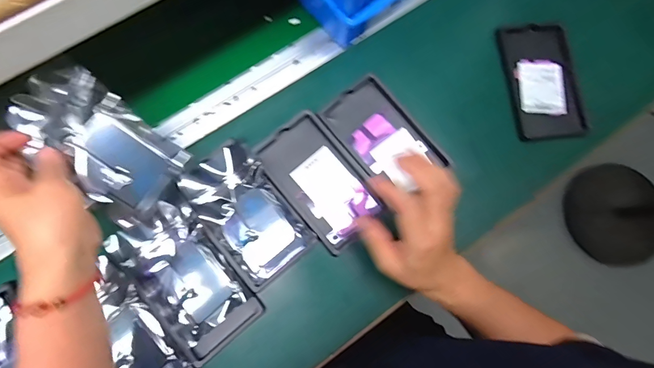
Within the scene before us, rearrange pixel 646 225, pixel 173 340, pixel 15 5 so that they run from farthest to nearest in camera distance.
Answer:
pixel 646 225
pixel 173 340
pixel 15 5

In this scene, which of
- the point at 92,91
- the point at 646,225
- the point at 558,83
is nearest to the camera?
the point at 92,91

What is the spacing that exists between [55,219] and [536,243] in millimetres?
1389

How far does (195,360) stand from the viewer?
0.39 meters

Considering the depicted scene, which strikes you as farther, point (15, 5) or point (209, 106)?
point (209, 106)

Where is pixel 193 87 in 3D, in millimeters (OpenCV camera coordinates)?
(-194, -140, 523)

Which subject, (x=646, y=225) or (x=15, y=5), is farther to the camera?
(x=646, y=225)

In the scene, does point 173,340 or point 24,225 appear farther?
point 173,340

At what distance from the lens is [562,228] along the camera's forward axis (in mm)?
1205

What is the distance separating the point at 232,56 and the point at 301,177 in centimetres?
21.6

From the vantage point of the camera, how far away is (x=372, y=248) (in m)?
0.36

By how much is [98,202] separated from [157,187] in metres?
0.05

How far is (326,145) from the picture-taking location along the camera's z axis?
44.6 cm

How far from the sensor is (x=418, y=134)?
46.1 cm

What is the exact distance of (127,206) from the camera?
342mm

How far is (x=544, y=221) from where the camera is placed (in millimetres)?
1228

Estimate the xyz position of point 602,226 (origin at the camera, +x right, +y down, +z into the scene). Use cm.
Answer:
(84.8, 13.1, 113.4)

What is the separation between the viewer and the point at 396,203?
0.33 m

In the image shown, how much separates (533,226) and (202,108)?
1205 millimetres

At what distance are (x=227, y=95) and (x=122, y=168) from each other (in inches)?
6.74

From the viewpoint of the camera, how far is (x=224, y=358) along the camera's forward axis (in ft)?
1.28

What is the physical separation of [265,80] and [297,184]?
0.14 m

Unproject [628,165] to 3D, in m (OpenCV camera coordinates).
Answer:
(0.898, -0.056, 1.101)
